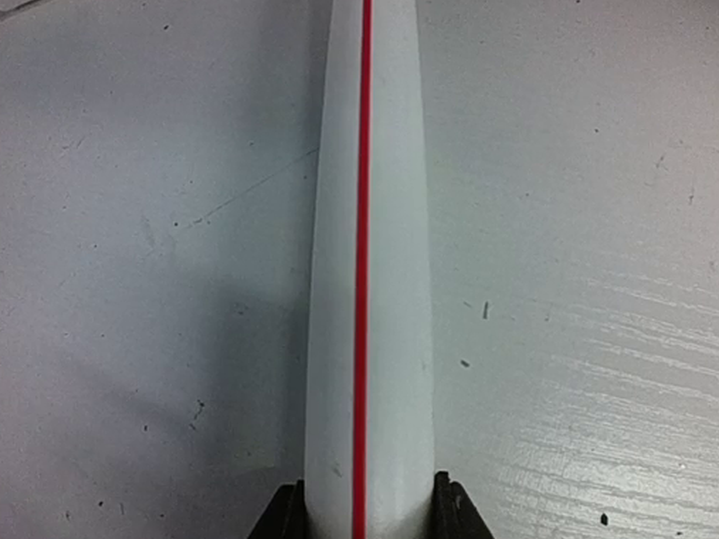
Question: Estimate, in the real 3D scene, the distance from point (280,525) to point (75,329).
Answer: 8.6 cm

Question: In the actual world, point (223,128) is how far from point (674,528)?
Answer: 16.2 cm

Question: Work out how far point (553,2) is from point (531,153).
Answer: 6.7 cm

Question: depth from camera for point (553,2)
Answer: 13.9 cm

